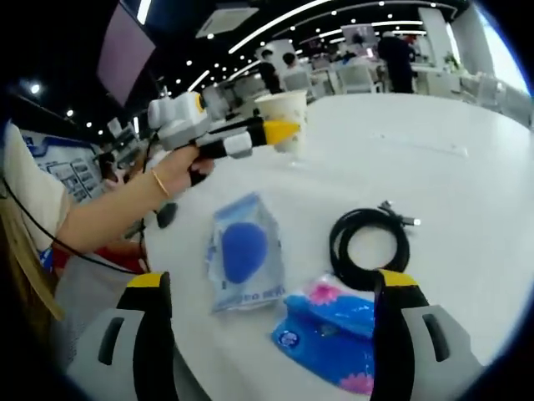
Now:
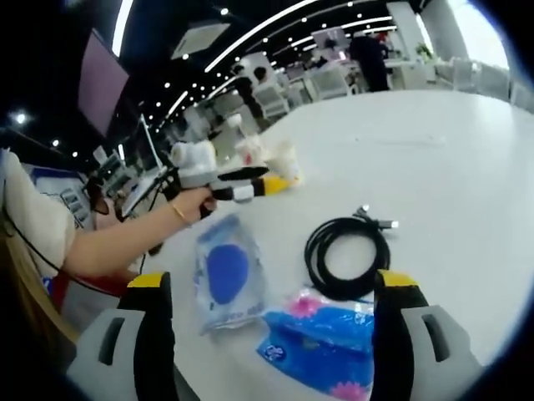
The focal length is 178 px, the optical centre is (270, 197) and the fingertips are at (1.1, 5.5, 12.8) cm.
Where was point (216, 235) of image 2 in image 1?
[235, 212]
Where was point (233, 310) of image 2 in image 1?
[247, 291]
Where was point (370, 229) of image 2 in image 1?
[393, 223]
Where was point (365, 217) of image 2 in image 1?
[390, 211]
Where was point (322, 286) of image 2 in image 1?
[343, 275]
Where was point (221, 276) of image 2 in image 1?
[237, 255]
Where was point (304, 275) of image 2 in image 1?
[325, 261]
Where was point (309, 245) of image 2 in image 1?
[333, 232]
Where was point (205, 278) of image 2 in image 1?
[219, 255]
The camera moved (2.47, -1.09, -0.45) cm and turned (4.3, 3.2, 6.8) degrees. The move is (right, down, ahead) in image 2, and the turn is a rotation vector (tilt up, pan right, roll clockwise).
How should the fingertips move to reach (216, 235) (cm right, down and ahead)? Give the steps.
Same point in image 1: (235, 212)
Lens distortion: too large to triangulate
Depth ≈ 32.3 cm
Right of the camera ≈ -10.4 cm
Down from the camera ≈ 7.3 cm
Offset = (right, down, depth) - fingertips = (-10.4, 7.3, 32.3) - (1.1, 5.5, 12.8) = (-11.5, 1.8, 19.5) cm
Between the fingers? no
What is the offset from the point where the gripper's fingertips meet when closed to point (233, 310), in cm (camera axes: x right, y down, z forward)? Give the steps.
Same point in image 1: (247, 291)
Lens distortion: too large to triangulate
Depth ≈ 19.3 cm
Right of the camera ≈ -4.9 cm
Down from the camera ≈ 14.7 cm
Offset = (right, down, depth) - fingertips = (-4.9, 14.7, 19.3) - (1.1, 5.5, 12.8) = (-6.0, 9.2, 6.5) cm
Between the fingers? no
